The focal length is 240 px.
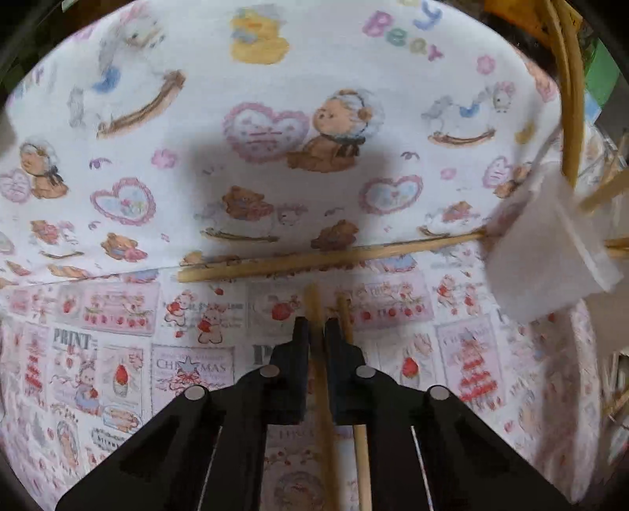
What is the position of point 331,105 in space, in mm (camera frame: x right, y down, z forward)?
(6, -52, 67)

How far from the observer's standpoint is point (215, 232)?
0.12 m

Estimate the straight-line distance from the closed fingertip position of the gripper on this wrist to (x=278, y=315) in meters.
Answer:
0.02

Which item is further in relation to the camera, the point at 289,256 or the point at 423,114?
the point at 289,256

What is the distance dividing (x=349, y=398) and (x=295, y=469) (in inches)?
2.88

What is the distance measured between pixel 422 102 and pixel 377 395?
100 millimetres

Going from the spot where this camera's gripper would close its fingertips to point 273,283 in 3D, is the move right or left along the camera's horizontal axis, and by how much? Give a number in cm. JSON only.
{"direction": "left", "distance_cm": 2.3}

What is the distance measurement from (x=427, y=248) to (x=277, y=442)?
15.9cm

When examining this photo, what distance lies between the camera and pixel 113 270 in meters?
0.12

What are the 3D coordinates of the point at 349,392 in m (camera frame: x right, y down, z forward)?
(0.011, 0.041, 0.068)

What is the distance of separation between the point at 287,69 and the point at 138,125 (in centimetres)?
5.2

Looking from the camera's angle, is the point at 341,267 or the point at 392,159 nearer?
the point at 392,159

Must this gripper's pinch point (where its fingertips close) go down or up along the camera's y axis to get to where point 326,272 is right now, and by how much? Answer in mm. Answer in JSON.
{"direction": "up", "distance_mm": 28}

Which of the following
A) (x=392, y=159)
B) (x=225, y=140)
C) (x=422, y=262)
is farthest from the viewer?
(x=422, y=262)

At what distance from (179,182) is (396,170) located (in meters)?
0.09

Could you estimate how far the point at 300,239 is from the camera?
0.14 meters

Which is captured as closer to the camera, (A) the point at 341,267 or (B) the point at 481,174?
(B) the point at 481,174

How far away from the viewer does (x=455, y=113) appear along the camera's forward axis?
0.234ft

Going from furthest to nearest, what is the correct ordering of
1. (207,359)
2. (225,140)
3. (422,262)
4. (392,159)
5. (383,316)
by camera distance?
(422,262) → (383,316) → (207,359) → (392,159) → (225,140)

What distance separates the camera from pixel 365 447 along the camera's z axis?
3.83 inches

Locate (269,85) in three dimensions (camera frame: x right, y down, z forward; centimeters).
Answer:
(-1.3, -5.3, 5.7)

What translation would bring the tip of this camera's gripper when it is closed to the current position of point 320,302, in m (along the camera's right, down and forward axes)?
(0.005, -0.012, 0.009)

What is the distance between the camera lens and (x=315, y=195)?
0.11 m

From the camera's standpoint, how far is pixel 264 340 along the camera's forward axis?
12.6 cm

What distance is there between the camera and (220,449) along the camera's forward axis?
41 millimetres

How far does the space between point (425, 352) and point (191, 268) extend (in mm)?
154

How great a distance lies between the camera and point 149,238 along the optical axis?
4.30 inches
